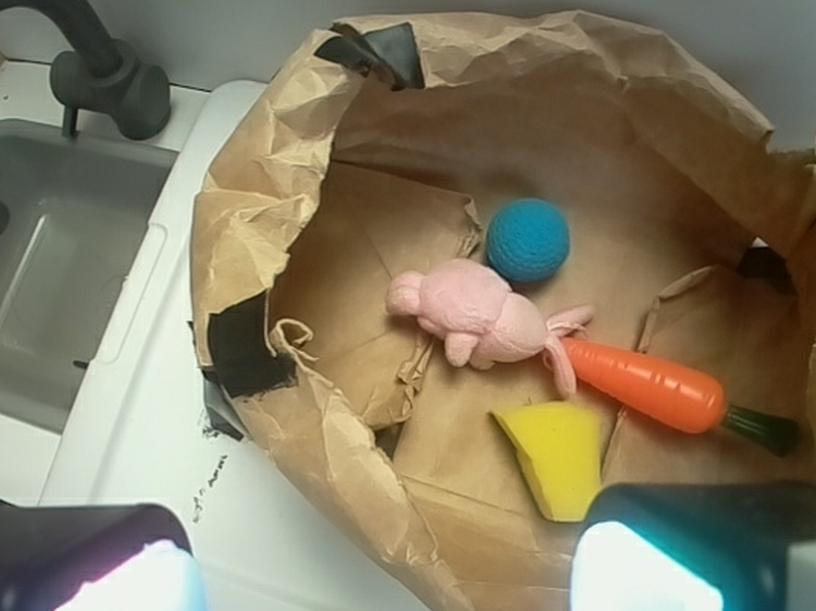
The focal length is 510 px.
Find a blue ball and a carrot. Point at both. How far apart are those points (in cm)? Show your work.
Blue ball: pixel (529, 243), depth ≈ 24.4 cm
Carrot: pixel (675, 395), depth ≈ 22.6 cm
Offset across the image ≈ 9.6 cm
Depth offset = 24.4 - 22.6 = 1.8 cm
Distance = √(offset across the image² + depth offset²) = √(9.6² + 1.8²) = 9.8 cm
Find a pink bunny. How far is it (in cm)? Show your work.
Pixel: (487, 326)
Opposite edges: (389, 288), (561, 346)
Size in pixels = √((561 - 389)² + (346 - 288)²) = 182 px
Physical size ≈ 8.7 cm
Distance from the camera = focal length · physical size / size in pixels = 510 · 8.7 / 182 = 24.4 cm
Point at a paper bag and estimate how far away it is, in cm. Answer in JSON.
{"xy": [398, 128], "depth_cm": 26.3}
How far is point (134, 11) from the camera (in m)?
0.273
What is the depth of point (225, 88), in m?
0.309
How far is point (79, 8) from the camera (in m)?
0.245
